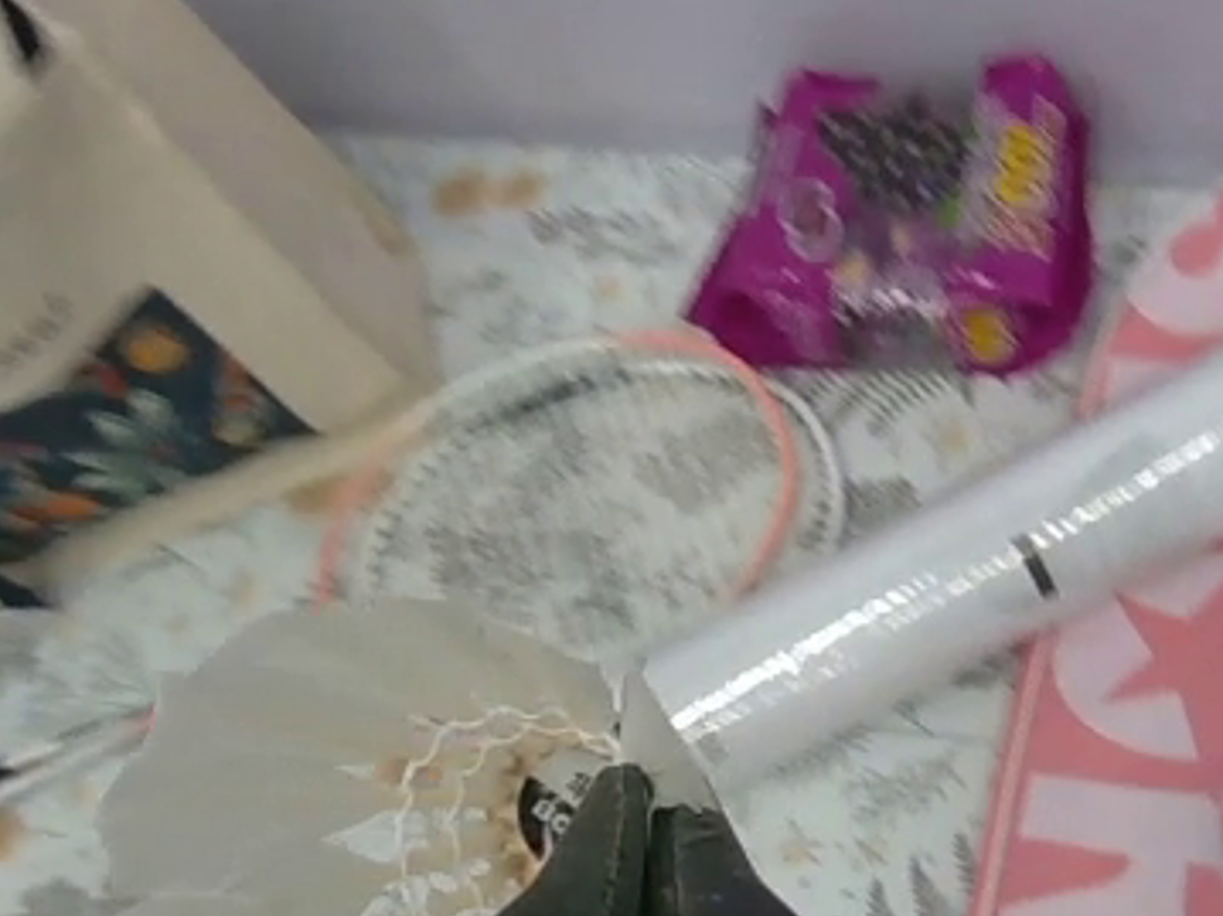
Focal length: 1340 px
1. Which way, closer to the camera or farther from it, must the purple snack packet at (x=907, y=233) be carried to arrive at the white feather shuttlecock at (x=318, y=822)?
closer
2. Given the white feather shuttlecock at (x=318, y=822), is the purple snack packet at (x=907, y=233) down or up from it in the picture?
up
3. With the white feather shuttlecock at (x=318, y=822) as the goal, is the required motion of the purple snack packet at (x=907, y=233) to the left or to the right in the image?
left
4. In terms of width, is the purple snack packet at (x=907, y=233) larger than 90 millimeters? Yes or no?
Yes.
